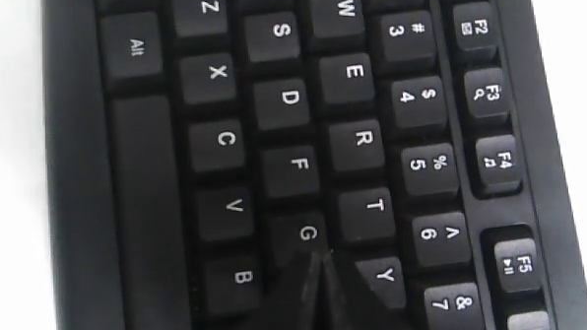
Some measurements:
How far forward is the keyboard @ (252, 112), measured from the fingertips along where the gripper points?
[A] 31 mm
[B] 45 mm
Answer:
[A]
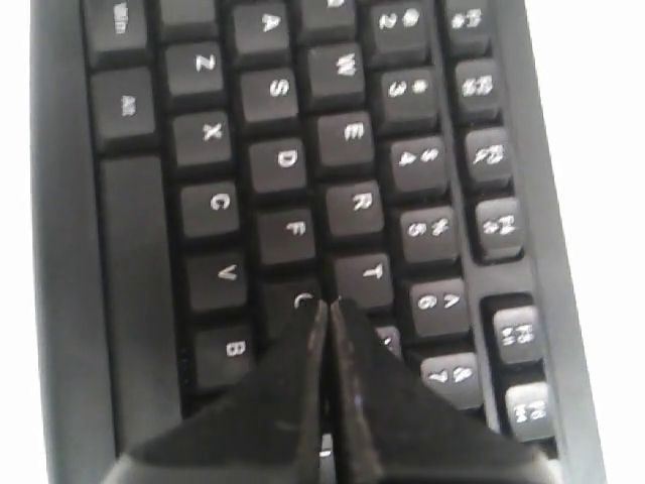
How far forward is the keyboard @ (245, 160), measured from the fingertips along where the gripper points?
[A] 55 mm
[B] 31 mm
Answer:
[B]
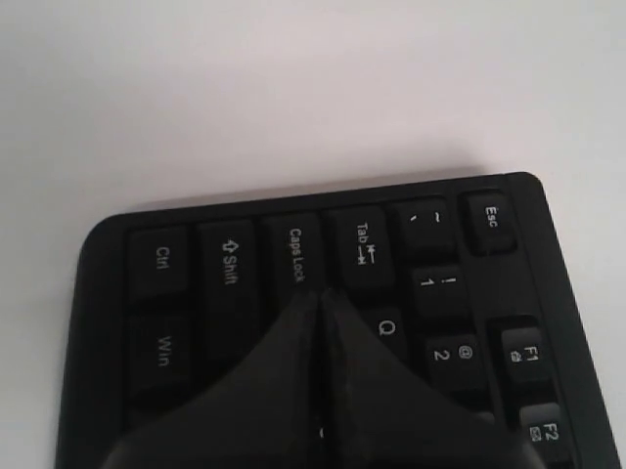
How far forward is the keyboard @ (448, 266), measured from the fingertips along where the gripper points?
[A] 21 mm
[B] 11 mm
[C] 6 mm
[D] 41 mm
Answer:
[A]
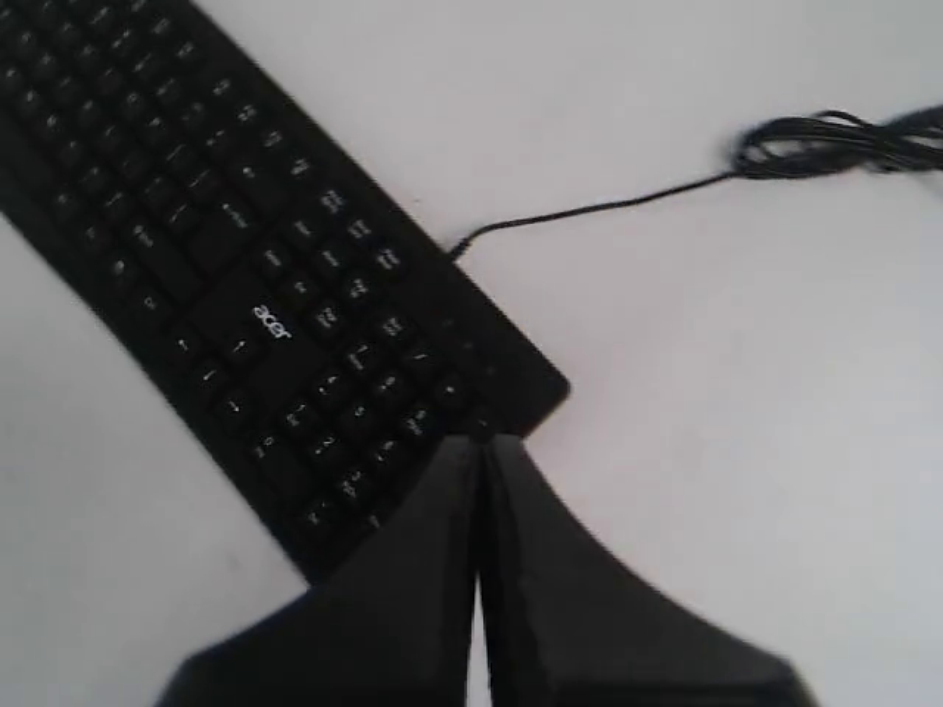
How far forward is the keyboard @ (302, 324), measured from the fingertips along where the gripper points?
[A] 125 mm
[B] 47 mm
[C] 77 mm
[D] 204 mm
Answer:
[D]
